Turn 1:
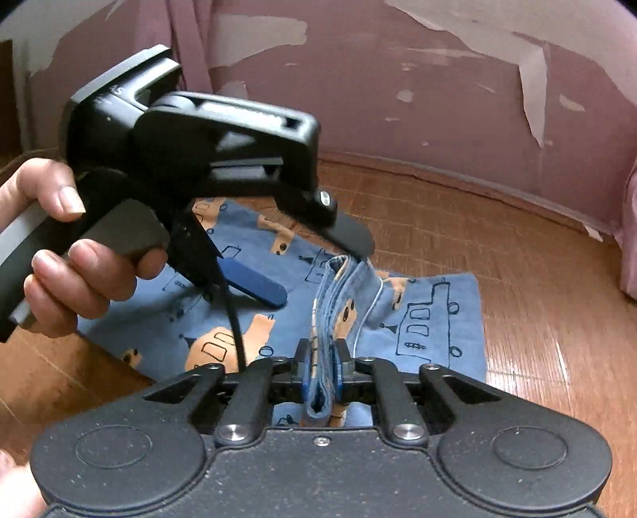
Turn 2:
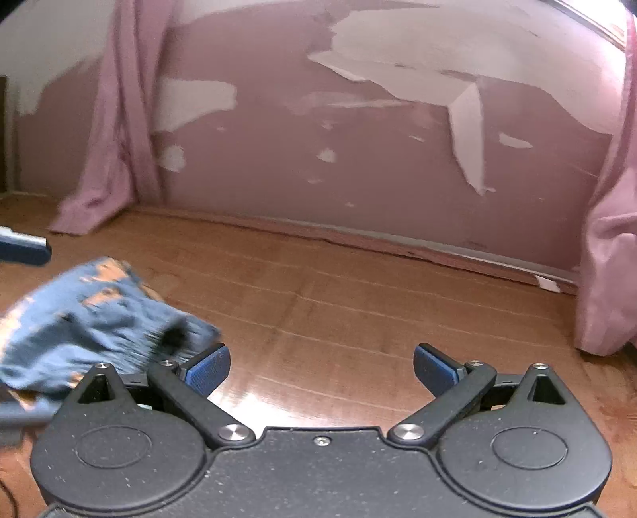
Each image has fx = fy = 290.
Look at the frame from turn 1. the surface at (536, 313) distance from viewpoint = 0.25m
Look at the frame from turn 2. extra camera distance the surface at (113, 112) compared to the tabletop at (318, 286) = 0.08m
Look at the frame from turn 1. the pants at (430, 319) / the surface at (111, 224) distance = 0.23m
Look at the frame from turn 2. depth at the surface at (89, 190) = 0.48m
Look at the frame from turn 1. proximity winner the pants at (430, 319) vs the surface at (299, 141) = The surface at (299, 141)
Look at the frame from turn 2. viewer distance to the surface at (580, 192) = 0.42m
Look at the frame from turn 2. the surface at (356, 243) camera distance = 0.49m
